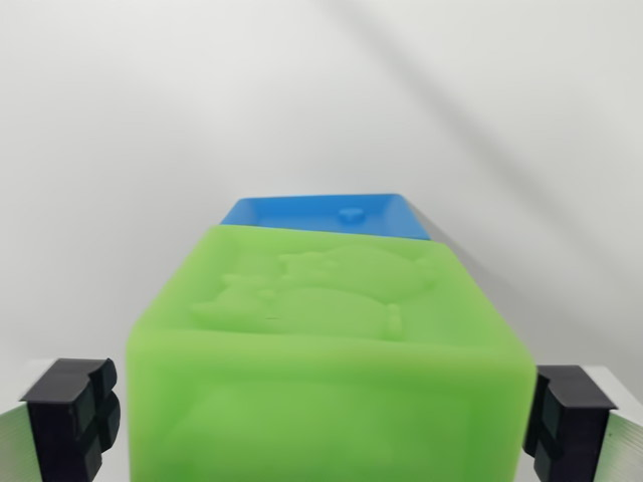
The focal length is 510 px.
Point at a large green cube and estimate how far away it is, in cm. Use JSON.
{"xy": [295, 355], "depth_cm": 6.6}
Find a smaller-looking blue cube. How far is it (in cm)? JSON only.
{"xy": [380, 215], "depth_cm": 14.6}
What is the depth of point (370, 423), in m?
0.068
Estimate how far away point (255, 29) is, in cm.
15.1
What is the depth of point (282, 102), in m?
0.157
